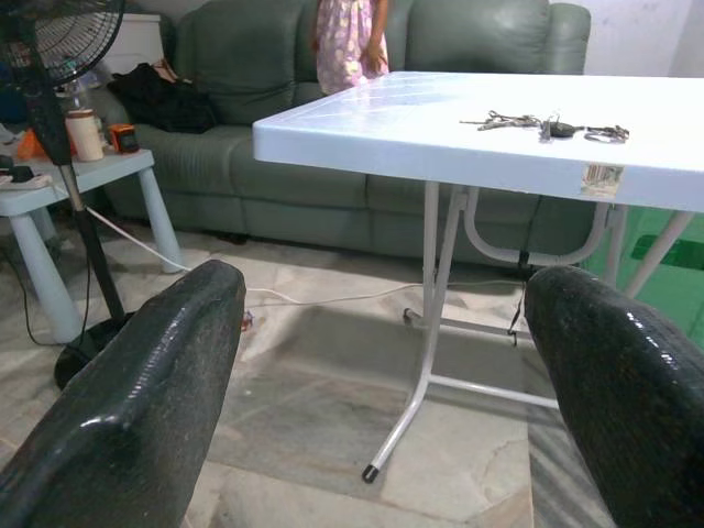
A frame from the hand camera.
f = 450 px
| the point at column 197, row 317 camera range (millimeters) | 73 |
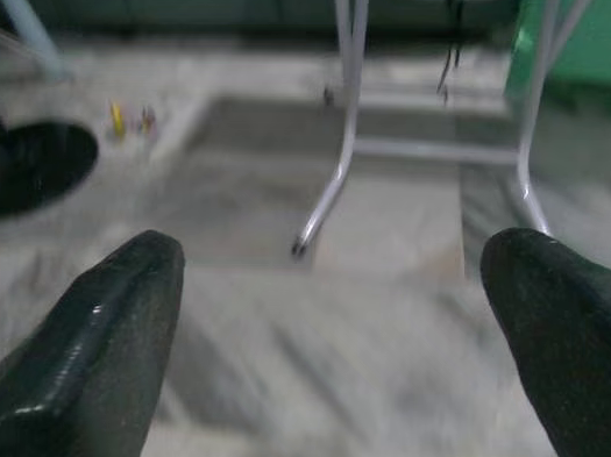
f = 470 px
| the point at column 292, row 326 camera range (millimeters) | 846 |
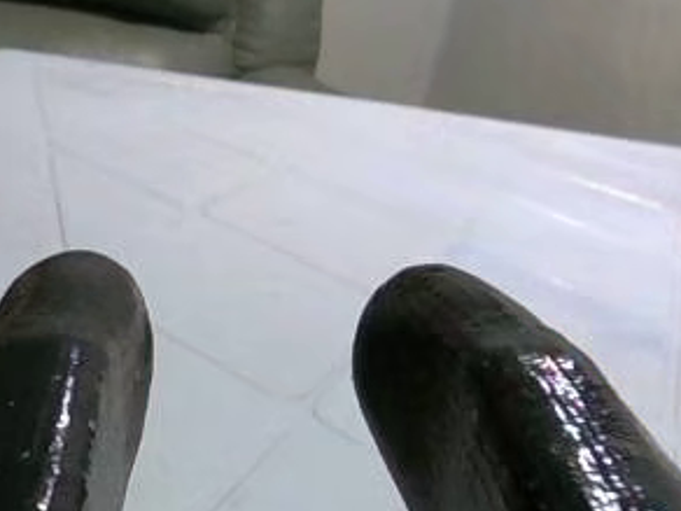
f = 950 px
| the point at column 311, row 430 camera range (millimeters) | 307 |
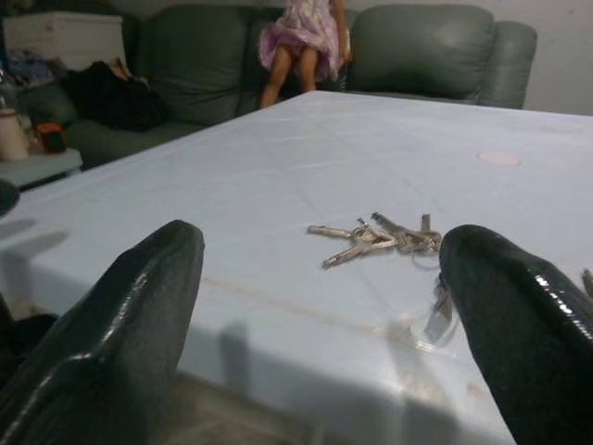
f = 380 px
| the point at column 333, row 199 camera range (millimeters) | 321 |
